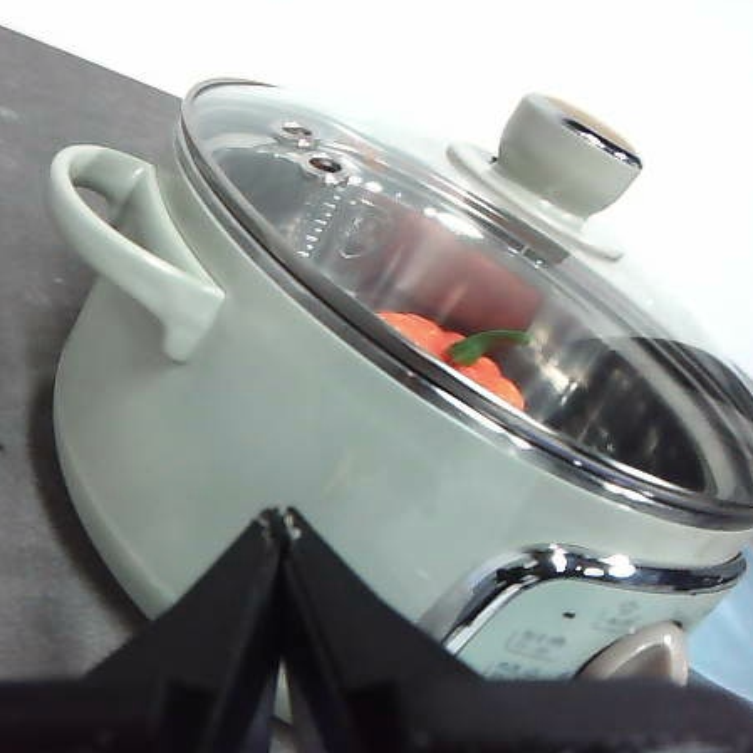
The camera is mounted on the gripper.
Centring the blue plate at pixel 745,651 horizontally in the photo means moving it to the left.
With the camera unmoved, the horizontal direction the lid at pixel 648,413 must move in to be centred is left.
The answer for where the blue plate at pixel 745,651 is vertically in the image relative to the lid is down.
